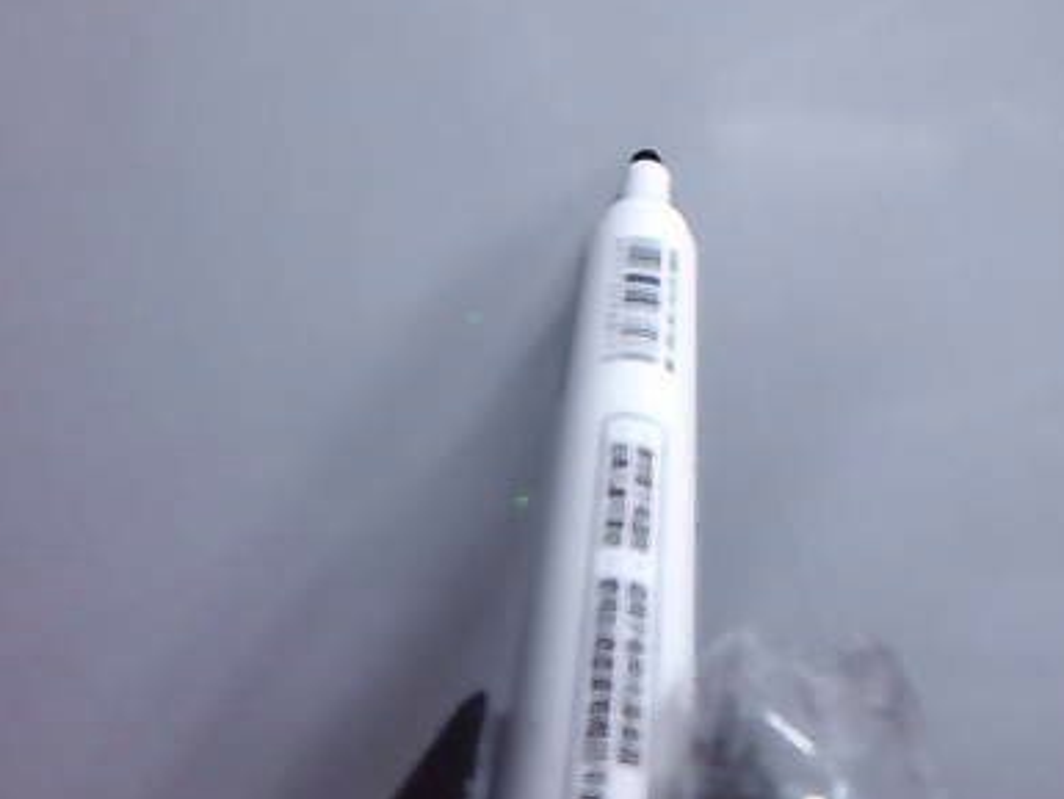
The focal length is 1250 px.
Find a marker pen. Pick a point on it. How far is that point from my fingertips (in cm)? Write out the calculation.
Where the fingertips would meet: pixel (603, 720), depth ~ 9.6 cm
Marker pen: pixel (617, 540), depth ~ 11.4 cm
Ahead = object depth - fingertip depth = 11.4 - 9.6 = 1.8 cm
Right of the fingertips ~ 0.0 cm
Down from the fingertips ~ -0.9 cm
Total distance = sqrt(ahead**2 + right**2 + down**2) = sqrt(1.8**2 + 0.0**2 + (-0.9)**2) = 2.0 cm
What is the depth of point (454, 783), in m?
0.09
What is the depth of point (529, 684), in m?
0.10
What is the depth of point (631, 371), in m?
0.13
